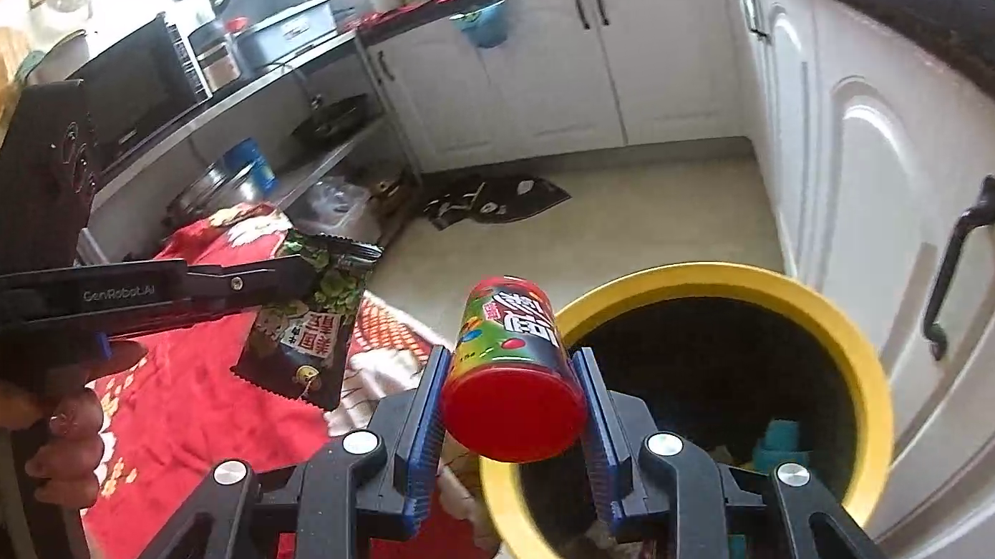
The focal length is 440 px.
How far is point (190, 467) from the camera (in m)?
0.241
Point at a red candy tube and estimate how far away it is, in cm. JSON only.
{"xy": [513, 403], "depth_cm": 9.4}
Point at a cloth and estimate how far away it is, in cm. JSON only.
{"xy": [179, 413], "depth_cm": 29.5}
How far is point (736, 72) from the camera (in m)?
1.134
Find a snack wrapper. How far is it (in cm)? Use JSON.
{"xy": [294, 351], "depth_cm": 16.7}
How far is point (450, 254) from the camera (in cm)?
144.1
